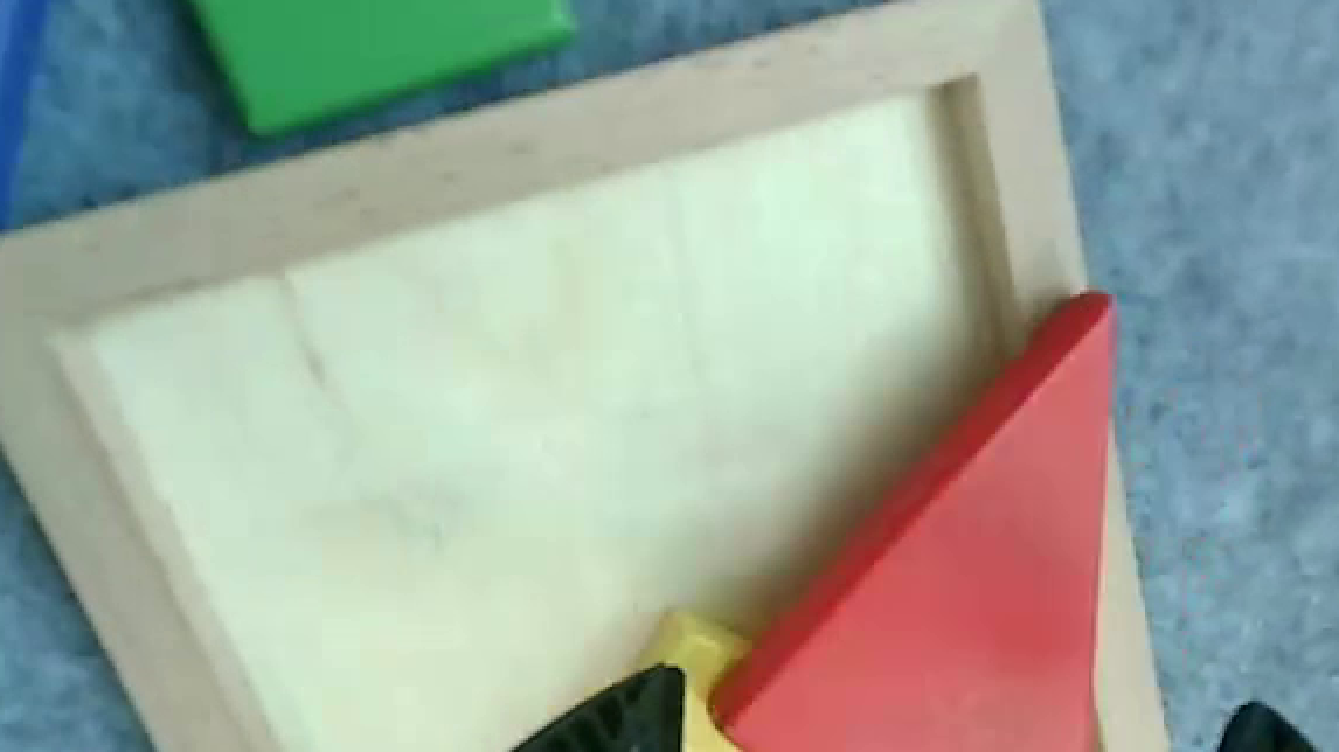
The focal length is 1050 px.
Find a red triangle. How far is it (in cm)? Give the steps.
Location: (945, 664)
Edge pixels: (763, 634), (1094, 651)
Apparent size = √((1094 - 763)² + (651 - 634)²) = 331 px
Real size ≈ 4.1 cm
Depth = focal length · real size / apparent size = 1050 · 4.1 / 331 = 13.0 cm
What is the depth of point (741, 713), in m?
0.121
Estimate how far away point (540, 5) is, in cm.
10.9
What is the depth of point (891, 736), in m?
0.126
